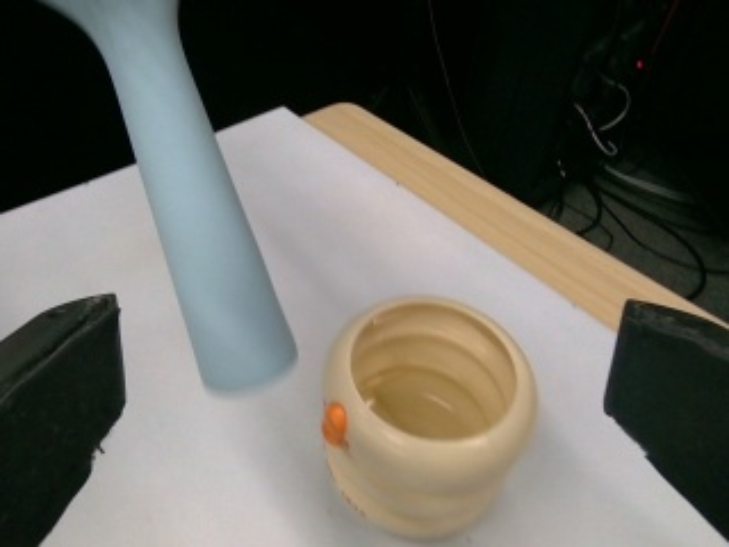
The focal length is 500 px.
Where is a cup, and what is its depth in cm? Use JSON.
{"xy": [429, 384], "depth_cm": 28.6}
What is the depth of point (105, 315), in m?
0.080
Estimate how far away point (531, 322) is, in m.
0.372
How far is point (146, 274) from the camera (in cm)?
41.9
